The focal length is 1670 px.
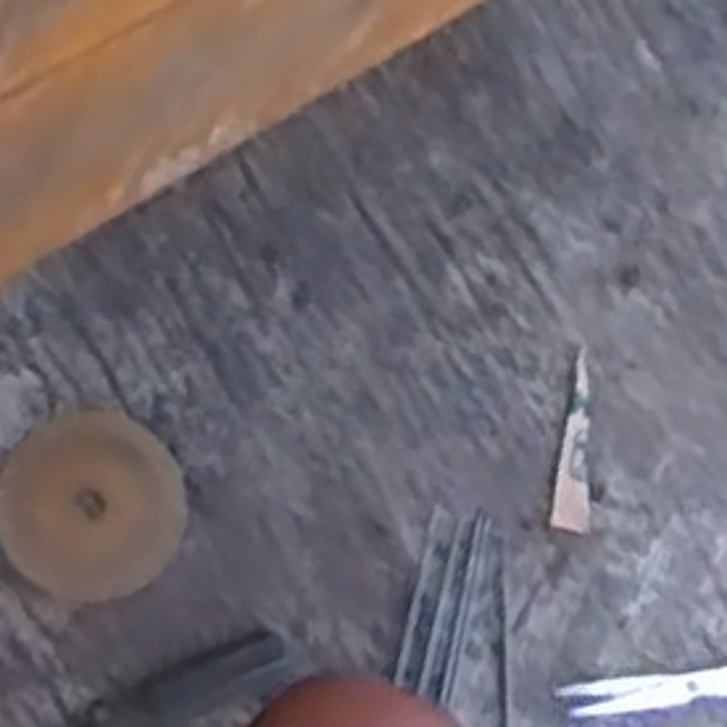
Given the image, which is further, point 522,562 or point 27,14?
point 522,562

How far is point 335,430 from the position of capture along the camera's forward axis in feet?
3.01

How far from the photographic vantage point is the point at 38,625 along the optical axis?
0.87 metres

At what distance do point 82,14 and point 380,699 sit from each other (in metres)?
0.51

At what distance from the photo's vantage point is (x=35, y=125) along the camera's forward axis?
0.29 m

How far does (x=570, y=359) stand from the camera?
0.95 m

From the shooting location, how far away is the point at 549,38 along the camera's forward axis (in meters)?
0.99

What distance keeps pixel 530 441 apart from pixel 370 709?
246 millimetres

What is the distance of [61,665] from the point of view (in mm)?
866

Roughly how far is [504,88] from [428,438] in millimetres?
217

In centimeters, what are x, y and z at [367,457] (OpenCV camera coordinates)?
(0.2, 5.1, 91.4)

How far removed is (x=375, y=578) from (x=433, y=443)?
8.1 cm

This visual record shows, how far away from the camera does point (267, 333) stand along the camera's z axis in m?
0.92

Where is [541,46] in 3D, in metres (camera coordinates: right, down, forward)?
(0.105, -0.188, 0.991)

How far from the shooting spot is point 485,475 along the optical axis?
918mm

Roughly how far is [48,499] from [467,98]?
33.6 cm

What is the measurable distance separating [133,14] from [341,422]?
2.133 feet

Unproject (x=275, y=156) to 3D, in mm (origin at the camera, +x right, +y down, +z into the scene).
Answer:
(-50, -119, 950)

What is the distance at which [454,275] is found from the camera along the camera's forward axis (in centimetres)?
95.0
